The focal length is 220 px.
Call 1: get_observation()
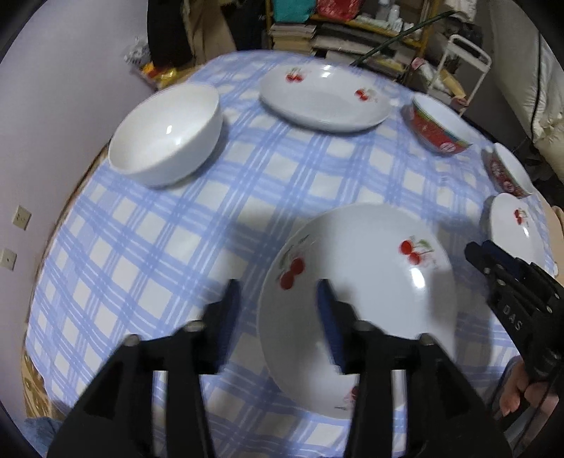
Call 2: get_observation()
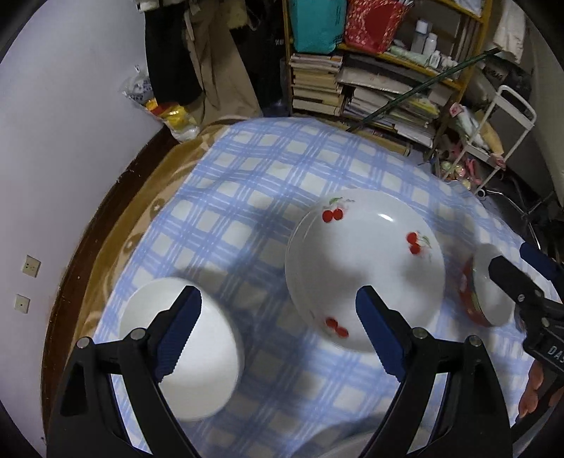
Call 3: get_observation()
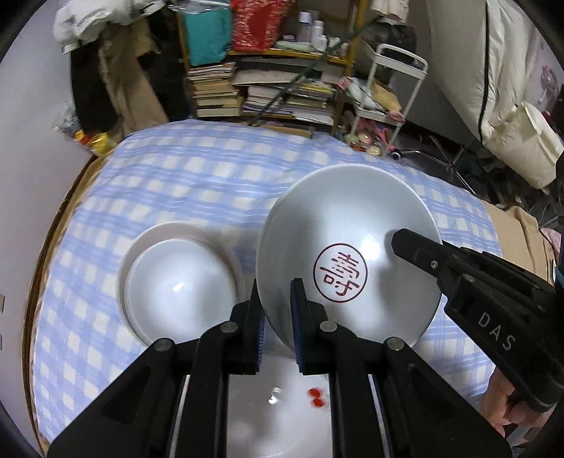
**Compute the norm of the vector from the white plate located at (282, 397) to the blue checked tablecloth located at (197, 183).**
Straight line: 31 cm.

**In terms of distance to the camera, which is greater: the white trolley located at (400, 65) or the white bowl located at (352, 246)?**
The white trolley is deeper.

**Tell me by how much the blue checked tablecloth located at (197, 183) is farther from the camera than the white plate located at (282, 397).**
13 cm farther.

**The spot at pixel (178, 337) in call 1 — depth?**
It's about 7 cm away.

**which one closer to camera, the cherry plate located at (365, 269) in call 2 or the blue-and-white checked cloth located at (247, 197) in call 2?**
Pretty sure it's the cherry plate.

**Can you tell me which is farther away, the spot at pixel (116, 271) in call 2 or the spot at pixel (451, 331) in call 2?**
The spot at pixel (116, 271) in call 2, I'd say.

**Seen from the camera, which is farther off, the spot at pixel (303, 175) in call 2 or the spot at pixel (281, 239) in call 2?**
The spot at pixel (303, 175) in call 2 is the farther one.

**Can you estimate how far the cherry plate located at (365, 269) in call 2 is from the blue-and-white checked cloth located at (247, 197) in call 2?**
About 17 cm, straight-line.

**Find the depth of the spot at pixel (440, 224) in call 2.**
Depth: 25 cm.

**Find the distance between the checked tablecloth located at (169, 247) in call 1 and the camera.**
Approximately 19 cm.

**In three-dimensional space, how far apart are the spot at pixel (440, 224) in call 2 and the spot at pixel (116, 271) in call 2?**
They're about 49 cm apart.

